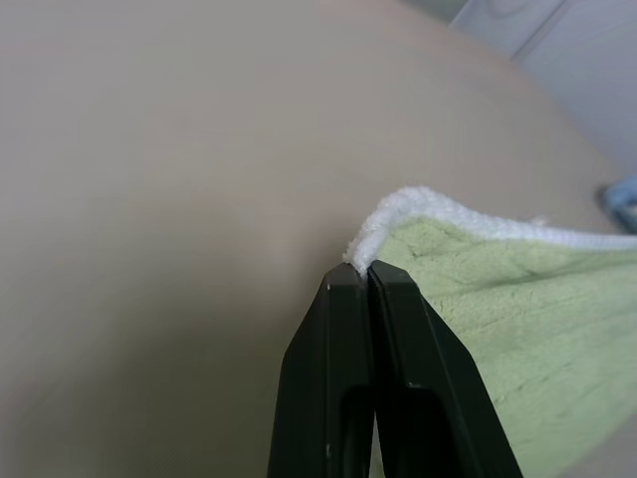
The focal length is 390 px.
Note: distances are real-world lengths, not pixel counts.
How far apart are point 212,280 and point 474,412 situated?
0.11m

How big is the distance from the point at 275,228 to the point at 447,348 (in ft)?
0.39

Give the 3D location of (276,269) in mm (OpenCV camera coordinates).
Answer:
(-18, 11, 163)

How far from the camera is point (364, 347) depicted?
0.211ft

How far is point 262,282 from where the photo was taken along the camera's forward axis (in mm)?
156

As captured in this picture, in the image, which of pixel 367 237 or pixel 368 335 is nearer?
pixel 368 335

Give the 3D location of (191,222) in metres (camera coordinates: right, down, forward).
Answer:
(-0.052, -0.008, 0.159)

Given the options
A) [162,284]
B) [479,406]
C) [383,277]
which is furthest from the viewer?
[162,284]

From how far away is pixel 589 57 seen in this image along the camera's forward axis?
83.1 centimetres

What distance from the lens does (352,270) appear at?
8.8cm

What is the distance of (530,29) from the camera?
879 millimetres

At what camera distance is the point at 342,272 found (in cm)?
8.6

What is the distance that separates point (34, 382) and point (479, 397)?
4.28 inches

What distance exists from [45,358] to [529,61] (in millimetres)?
1054

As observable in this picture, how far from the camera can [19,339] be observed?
0.348 feet

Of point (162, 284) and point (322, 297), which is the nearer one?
point (322, 297)

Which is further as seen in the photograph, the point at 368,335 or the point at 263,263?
the point at 263,263

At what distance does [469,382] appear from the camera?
2.46 inches

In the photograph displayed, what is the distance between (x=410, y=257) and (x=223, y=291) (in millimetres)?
69

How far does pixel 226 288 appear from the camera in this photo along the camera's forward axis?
5.82 inches

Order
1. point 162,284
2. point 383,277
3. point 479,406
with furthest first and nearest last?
point 162,284
point 383,277
point 479,406

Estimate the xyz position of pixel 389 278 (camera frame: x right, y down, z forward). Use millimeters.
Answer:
(14, 8, 81)

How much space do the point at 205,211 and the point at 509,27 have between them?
1006mm
